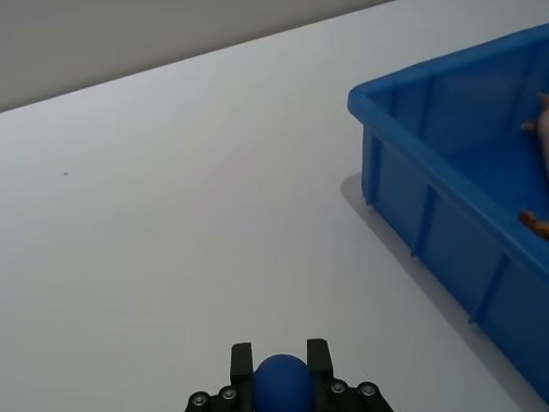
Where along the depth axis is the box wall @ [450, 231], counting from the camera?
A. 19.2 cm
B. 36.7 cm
A

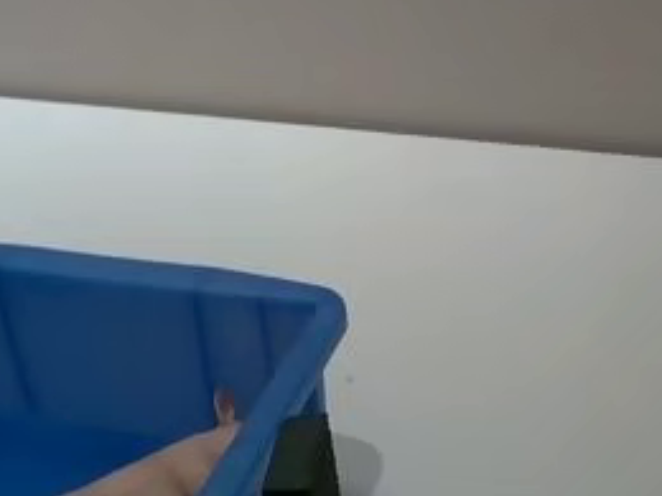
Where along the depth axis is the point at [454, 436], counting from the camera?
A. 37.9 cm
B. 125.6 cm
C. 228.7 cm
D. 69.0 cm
A

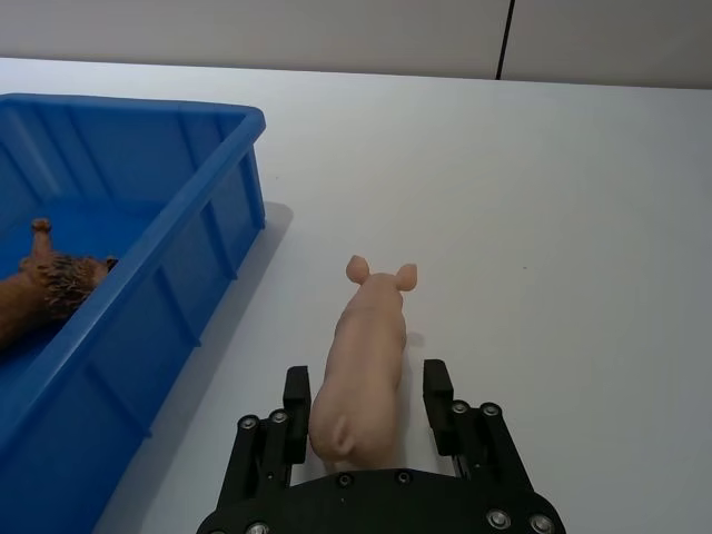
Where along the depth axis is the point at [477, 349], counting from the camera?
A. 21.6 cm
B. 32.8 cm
A

